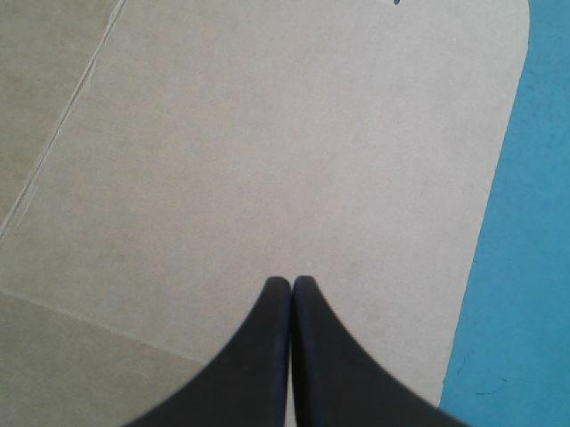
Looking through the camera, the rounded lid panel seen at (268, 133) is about 0.301 m away.
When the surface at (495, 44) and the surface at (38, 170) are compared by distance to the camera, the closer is the surface at (38, 170).
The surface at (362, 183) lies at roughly 0.297 m from the camera.
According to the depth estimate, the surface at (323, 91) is 0.311 m from the camera.
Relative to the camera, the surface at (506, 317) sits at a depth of 0.282 m.
